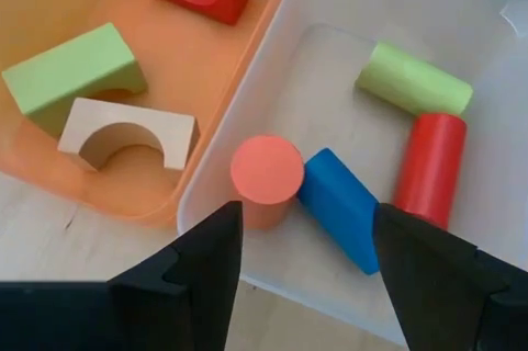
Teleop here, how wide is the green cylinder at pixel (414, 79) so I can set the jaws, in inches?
It's about 1.2in across.
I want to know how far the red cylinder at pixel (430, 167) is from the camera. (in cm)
Approximately 18.3cm.
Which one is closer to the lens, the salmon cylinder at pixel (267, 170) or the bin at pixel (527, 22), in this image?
That would be the salmon cylinder.
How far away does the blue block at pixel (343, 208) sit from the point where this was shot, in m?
Approximately 0.170m.
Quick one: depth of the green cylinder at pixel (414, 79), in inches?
8.1in, roughly.
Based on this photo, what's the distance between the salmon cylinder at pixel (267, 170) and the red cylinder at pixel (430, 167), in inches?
Looks like 3.8in.
